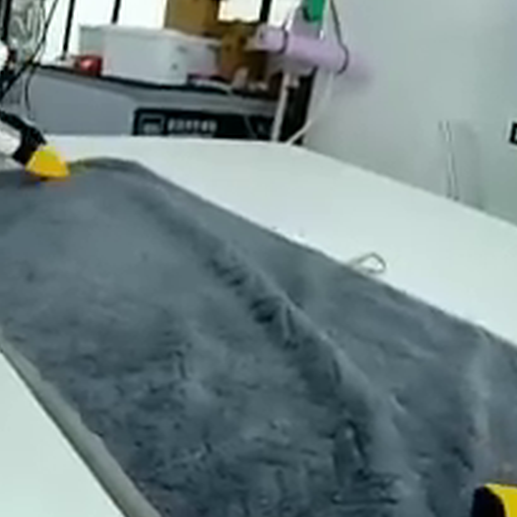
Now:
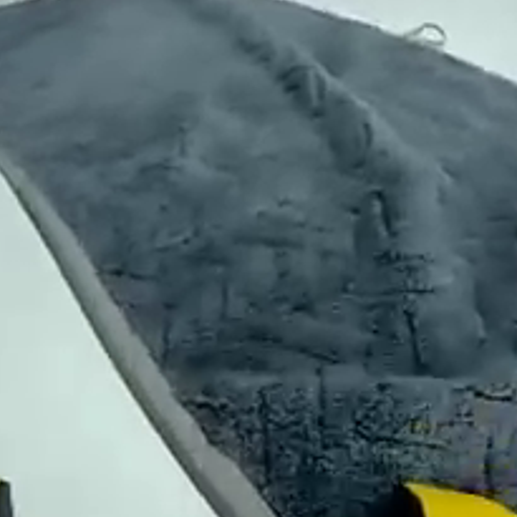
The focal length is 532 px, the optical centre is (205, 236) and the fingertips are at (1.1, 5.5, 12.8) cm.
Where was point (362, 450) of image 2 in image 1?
out of view
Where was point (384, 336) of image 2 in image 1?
out of view
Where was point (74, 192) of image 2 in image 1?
[95, 404]
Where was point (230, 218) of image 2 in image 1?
[232, 438]
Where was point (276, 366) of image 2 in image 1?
out of view
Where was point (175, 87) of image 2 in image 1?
[160, 302]
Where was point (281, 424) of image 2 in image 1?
out of view
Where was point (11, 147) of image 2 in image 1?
[21, 343]
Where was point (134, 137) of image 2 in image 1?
[135, 352]
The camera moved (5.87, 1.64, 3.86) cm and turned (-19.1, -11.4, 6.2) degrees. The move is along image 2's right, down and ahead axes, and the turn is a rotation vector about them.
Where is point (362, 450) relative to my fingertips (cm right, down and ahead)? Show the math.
In image 1: out of view, so can't triangulate
Estimated depth ≈ 12.6 cm
Right of the camera ≈ 4.1 cm
Down from the camera ≈ 5.6 cm
From the fingertips = (right, down, depth) − fingertips = (4.1, 5.6, 12.6) − (1.1, 5.5, 12.8) = (3.0, 0.1, -0.2) cm
If I closed now, would that point be between the fingertips? maybe
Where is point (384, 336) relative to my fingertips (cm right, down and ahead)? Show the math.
In image 1: out of view, so can't triangulate
Estimated depth ≈ 15.6 cm
Right of the camera ≈ 5.5 cm
Down from the camera ≈ 3.1 cm
From the fingertips = (right, down, depth) − fingertips = (5.5, 3.1, 15.6) − (1.1, 5.5, 12.8) = (4.4, -2.4, 2.8) cm
If I closed now, would that point be between the fingertips? no
